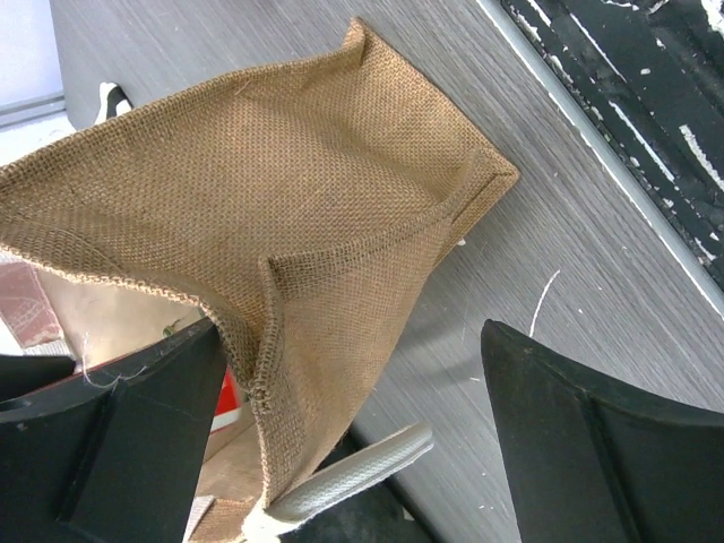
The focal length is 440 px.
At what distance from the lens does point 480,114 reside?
0.27m

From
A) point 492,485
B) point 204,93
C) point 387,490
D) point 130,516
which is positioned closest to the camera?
point 130,516

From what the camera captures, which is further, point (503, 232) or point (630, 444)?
point (503, 232)

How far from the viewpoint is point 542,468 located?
0.331ft

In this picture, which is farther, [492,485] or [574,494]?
[492,485]

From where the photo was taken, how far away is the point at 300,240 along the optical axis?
0.20 m

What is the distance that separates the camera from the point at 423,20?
0.852 feet

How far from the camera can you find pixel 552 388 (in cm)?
9.5

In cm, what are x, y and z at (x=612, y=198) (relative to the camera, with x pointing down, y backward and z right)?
(-4.1, -23.9, 13.6)

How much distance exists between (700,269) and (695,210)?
33 millimetres

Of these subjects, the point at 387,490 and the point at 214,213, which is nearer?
the point at 214,213

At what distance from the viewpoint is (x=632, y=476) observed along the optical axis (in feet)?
0.22

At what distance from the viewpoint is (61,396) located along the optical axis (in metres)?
0.08

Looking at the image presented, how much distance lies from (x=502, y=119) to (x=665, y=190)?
0.306 feet

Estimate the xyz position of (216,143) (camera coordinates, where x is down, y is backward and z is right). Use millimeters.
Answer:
(-64, -216, -71)

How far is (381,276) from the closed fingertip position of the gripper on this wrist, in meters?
0.05

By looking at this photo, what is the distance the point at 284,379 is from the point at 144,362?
0.06 metres

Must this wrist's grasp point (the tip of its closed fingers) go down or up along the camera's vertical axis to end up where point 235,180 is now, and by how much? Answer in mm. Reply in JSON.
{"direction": "up", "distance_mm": 61}

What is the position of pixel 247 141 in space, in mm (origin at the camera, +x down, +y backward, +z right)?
(-66, -222, -58)

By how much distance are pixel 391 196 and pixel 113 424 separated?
0.554 ft

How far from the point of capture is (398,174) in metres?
0.23

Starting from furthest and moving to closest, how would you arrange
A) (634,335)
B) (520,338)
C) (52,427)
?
(634,335)
(520,338)
(52,427)

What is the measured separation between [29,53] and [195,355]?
2.768 feet

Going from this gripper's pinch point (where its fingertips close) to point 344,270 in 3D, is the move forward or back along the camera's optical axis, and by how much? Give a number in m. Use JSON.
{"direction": "forward", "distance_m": 0.031}

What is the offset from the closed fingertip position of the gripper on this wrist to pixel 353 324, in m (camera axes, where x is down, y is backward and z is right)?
(0.005, -0.046, -0.002)

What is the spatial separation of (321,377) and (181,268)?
0.231 ft

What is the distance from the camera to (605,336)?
0.28 m
